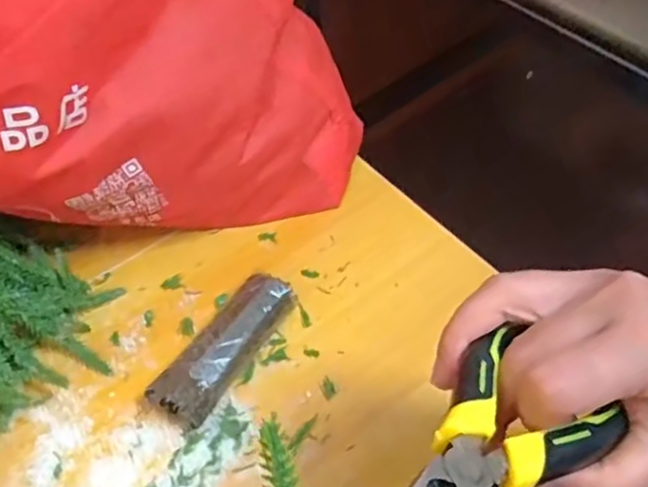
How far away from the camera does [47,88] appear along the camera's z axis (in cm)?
33.0

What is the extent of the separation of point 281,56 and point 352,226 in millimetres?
135

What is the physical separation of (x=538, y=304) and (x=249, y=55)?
0.264 metres

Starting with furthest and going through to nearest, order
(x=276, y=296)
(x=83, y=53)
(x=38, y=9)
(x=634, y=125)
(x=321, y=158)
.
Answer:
(x=634, y=125)
(x=321, y=158)
(x=276, y=296)
(x=83, y=53)
(x=38, y=9)

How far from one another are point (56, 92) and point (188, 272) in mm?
170

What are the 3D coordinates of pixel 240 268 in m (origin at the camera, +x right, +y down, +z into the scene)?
(-0.060, 0.018, 0.470)

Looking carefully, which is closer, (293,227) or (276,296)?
(276,296)

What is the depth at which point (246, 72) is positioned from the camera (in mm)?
424

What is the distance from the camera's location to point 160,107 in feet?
1.276

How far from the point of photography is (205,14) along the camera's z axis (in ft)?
1.326

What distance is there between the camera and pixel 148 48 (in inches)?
14.99

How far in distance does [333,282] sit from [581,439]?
26.5 centimetres

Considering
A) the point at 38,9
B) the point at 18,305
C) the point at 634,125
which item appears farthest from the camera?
the point at 634,125

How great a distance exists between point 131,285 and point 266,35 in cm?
19.5

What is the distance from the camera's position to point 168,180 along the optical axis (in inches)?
16.43

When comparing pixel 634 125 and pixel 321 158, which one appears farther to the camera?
pixel 634 125

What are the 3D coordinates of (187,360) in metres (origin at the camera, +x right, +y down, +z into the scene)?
(-0.082, 0.071, 0.393)

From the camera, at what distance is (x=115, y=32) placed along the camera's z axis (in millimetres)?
359

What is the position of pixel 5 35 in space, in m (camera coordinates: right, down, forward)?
(-0.146, -0.095, 0.299)

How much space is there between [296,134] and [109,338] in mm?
189

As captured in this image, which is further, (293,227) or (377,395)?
(293,227)

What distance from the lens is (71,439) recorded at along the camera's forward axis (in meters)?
0.389

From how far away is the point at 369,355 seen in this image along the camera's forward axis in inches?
17.05
